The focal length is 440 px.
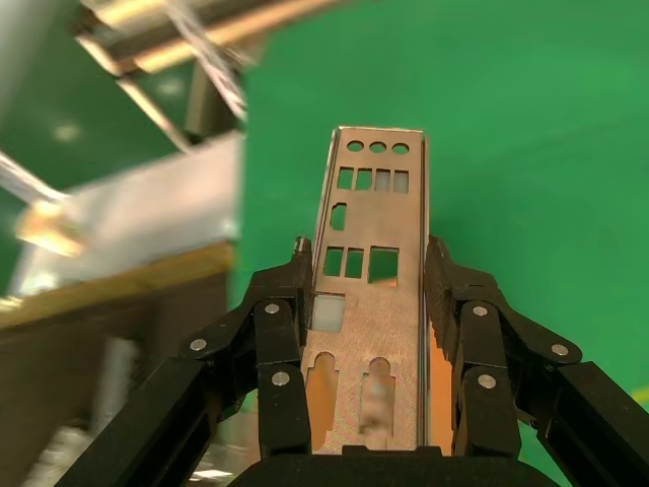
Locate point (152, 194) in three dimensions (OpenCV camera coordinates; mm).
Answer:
(-306, -88, 806)

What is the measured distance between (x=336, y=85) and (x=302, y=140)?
0.321ft

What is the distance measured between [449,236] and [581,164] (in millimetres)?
148

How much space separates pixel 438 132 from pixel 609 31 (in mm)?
231

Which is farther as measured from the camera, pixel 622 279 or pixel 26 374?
pixel 26 374

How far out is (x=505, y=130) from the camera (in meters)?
0.466

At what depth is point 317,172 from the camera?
1.705 feet

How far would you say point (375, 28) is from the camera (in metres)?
0.624

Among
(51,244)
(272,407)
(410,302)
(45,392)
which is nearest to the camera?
(272,407)

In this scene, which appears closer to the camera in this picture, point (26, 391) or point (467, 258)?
point (467, 258)

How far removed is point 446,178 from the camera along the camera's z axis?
1.506 ft

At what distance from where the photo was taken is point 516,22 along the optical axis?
0.543 meters

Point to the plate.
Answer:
(374, 203)

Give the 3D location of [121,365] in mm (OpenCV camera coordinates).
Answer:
(-243, 147, 540)

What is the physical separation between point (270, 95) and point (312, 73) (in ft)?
0.220

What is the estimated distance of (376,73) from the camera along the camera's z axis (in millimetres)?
576

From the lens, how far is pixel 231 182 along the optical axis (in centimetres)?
74.2

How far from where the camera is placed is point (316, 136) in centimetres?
55.2
